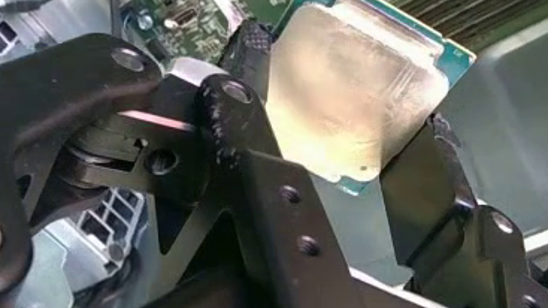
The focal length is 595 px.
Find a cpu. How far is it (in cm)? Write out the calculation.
Pixel: (356, 102)
Edges: (279, 23), (415, 133)
Apparent span = √((415 - 279)² + (133 - 23)²) = 175 px
Physical span ≈ 4.4 cm
Distance = focal length × physical span / apparent span = 595 × 4.4 / 175 = 15.0 cm
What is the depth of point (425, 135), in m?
0.147
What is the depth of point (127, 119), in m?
0.100
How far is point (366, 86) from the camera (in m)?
0.141
